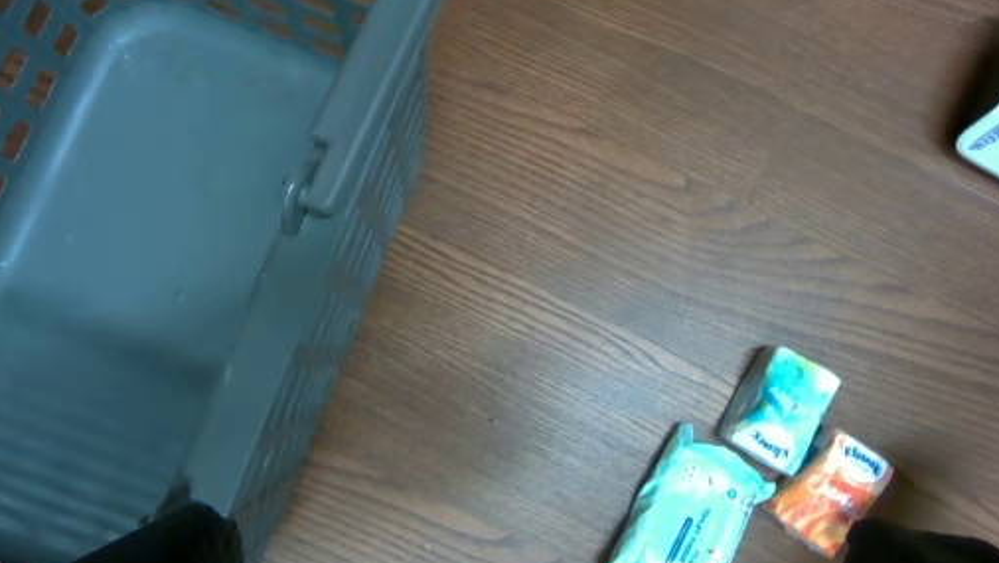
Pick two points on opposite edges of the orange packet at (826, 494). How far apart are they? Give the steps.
True size ≈ 7.7 cm
Edges: (796, 536), (863, 444)
Size in the image = sqrt((863 - 796)^2 + (536 - 444)^2) = 114 px
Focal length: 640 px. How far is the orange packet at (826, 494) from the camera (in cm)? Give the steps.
Depth = focal length * true size / size in the image = 640 * 7.7 / 114 = 43.2 cm
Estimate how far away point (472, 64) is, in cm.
46.4
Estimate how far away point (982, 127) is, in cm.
45.0
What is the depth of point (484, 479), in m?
0.44
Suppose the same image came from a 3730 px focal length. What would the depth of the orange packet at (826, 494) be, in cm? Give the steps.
Depth = focal length * true size / size in the image = 3730 * 7.7 / 114 = 251.9 cm
